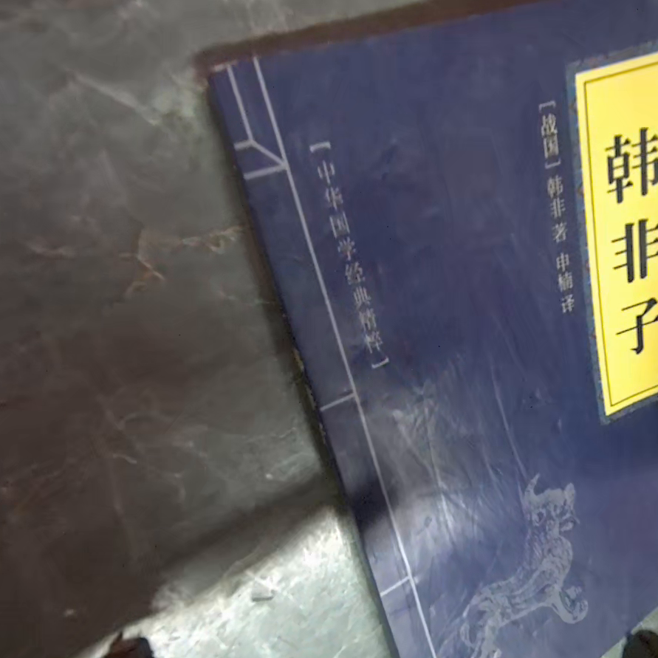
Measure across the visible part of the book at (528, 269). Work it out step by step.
True size ≈ 18.6 cm
Edges: (471, 17), (613, 646)
Size in pixels = √((613 - 471)² + (646 - 17)²) = 645 px
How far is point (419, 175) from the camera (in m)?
0.117
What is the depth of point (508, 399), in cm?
13.9
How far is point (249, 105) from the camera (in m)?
0.100
